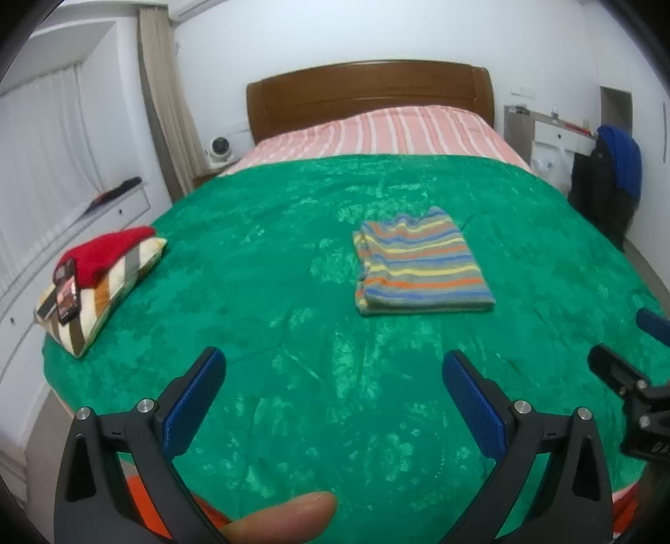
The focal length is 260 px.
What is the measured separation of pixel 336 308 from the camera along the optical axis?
35.4cm

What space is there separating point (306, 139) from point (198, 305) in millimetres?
1471

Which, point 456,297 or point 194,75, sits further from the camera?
point 194,75

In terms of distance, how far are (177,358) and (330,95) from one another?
1.860m

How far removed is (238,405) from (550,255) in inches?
22.65

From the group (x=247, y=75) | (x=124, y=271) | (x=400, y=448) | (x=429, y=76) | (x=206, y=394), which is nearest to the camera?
(x=206, y=394)

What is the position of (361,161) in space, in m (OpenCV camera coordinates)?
(0.112, -0.471, 0.969)

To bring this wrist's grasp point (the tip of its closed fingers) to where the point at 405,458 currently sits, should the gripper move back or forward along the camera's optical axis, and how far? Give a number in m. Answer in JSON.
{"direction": "forward", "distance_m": 0.058}

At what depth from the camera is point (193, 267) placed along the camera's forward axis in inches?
19.50

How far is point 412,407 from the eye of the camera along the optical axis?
0.229m

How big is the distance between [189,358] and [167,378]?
1.74 inches

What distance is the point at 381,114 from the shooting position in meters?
1.354

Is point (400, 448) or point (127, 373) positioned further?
point (127, 373)

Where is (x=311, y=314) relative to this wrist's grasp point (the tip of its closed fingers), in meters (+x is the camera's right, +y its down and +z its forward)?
(-0.030, 0.013, 0.221)

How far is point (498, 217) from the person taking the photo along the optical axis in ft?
1.660

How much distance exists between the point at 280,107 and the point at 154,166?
4.221 ft

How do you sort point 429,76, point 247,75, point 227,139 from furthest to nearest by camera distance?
point 227,139
point 247,75
point 429,76

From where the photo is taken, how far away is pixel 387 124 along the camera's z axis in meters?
1.311

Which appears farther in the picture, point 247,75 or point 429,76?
point 247,75

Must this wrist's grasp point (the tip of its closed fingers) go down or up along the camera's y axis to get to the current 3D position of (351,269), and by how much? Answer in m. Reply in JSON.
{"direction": "up", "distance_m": 0.049}

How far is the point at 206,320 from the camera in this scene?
365 millimetres

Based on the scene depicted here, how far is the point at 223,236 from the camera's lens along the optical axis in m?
0.583

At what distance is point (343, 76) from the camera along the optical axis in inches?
55.84

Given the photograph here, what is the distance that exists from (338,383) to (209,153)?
220.3 cm

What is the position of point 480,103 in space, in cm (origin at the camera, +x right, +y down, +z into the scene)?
(104.6, -124.9, 131.2)

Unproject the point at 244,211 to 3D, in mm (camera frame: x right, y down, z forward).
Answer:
(-253, -189, 689)

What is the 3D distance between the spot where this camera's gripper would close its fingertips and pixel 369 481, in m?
0.155
